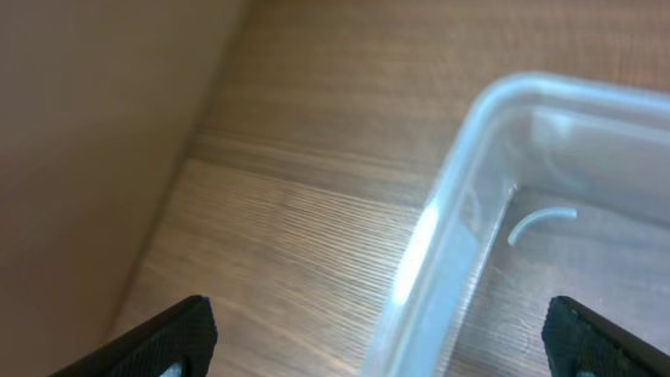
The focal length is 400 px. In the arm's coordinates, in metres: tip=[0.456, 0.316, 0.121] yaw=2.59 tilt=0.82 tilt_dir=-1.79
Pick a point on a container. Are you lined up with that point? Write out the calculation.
Container: pixel (597, 205)
Where the gripper would land if lowered straight down: (462, 308)
Gap right in the picture ≈ 0.075 m
Gap up in the picture ≈ 0.053 m
Picture right, in the arm's axes = (cos(yaw), sin(yaw)) = (cos(2.59), sin(2.59)) = (-0.852, 0.524)
Picture up, in the arm's axes = (-sin(yaw), cos(yaw)) = (-0.524, -0.852)
Move = gap right × picture right + gap up × picture up = 0.075 × (-0.852, 0.524) + 0.053 × (-0.524, -0.852) = (-0.092, -0.006) m
New position = tip + move = (0.456, 0.316) + (-0.092, -0.006) = (0.364, 0.310) m
Distance to move = √((-0.092)² + (-0.006)²) = 0.092 m
Lined up (within 0.02 m)? 0.092 ≥ 0.02, so no
